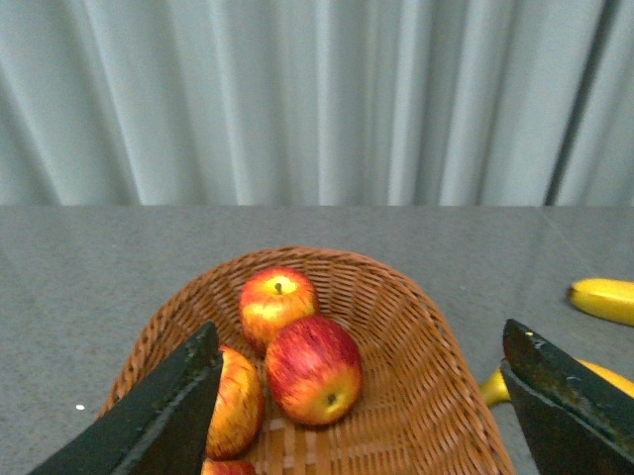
Distance of the banana located at (606, 299) from the gripper fingertips? No need to be exact. 40cm in a straight line.
relative position of the basket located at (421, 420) wrt fingertips in gripper coords
No need to be exact. 7cm right, 18cm down and 10cm forward to get there.
